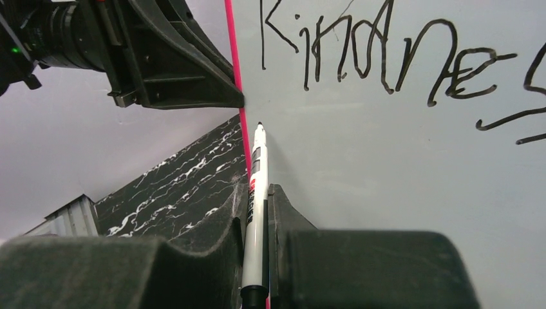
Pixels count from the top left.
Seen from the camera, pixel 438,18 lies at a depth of 129 mm.
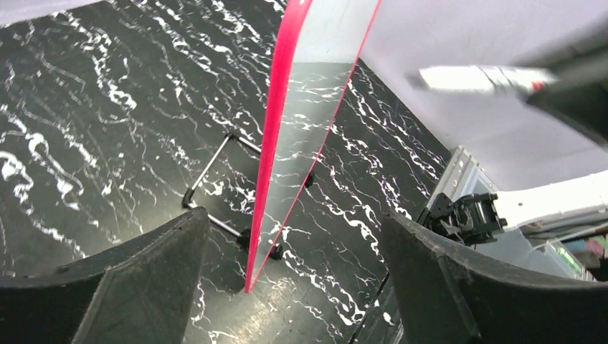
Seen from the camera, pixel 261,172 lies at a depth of 156 mm.
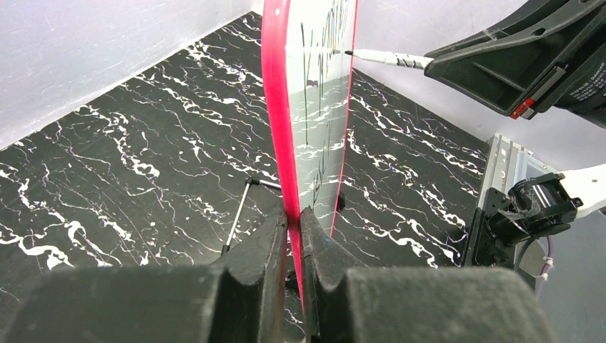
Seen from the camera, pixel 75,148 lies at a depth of 488 mm.
